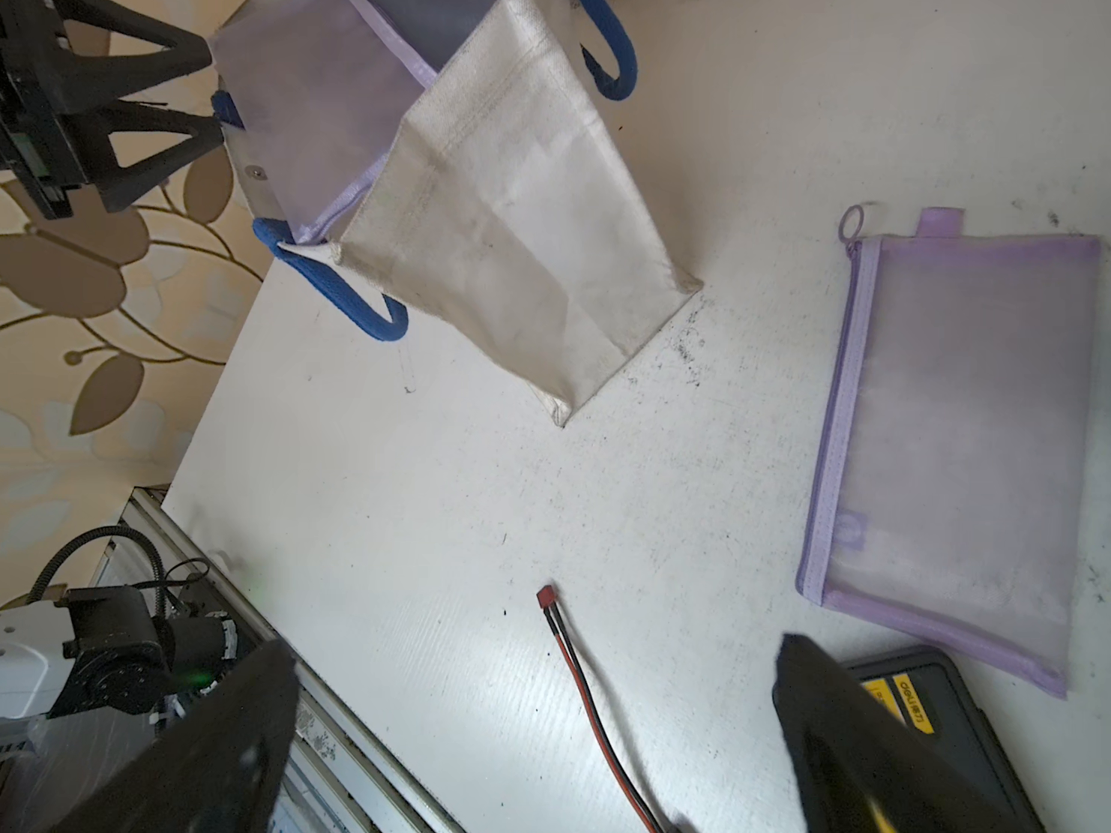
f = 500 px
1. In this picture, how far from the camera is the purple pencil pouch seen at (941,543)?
28.1 centimetres
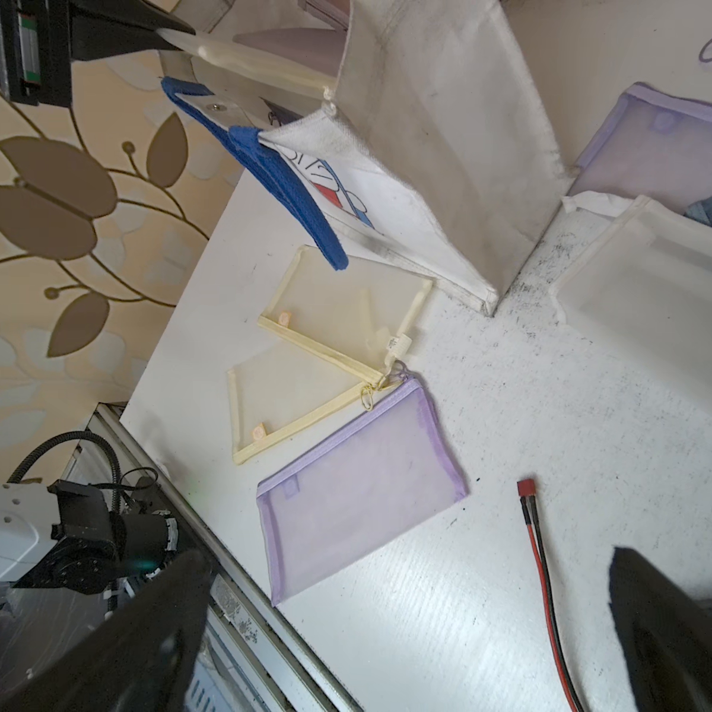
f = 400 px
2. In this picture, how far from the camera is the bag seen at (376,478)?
38.7 centimetres
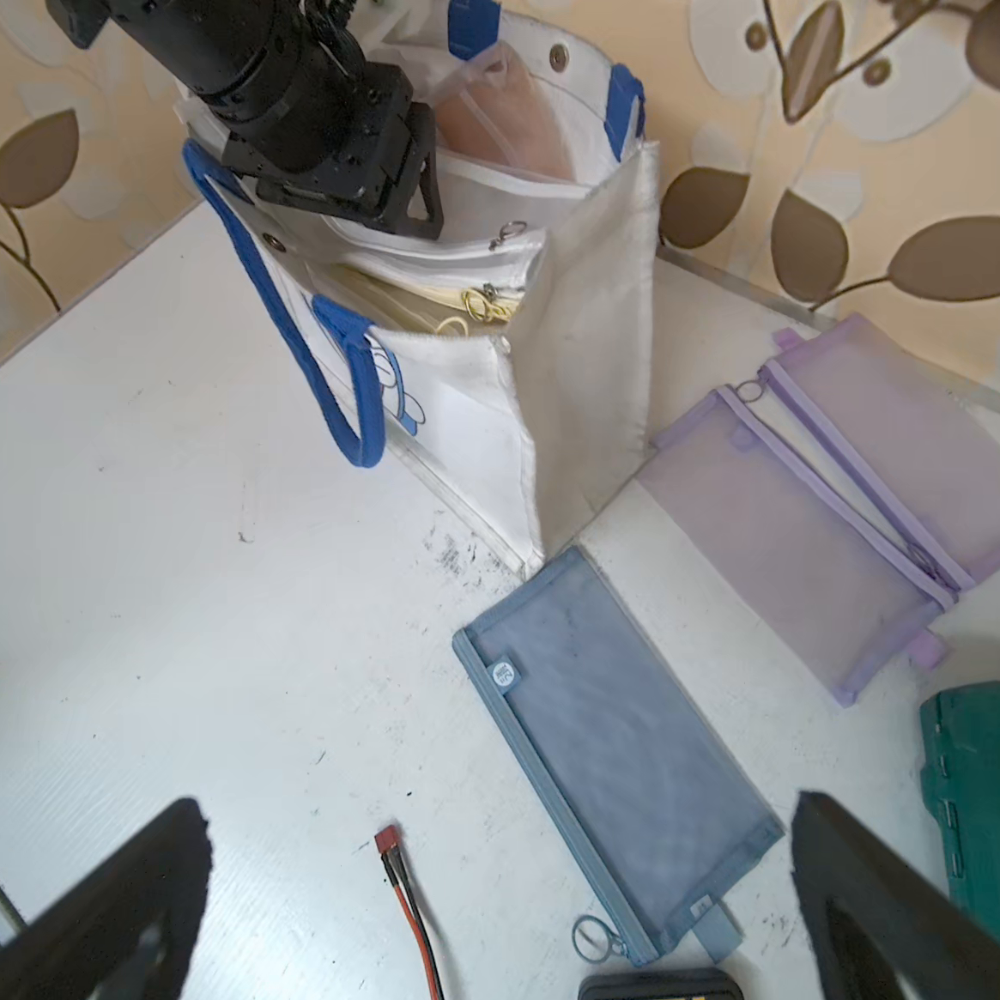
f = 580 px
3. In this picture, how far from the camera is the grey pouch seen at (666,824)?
37.2 centimetres
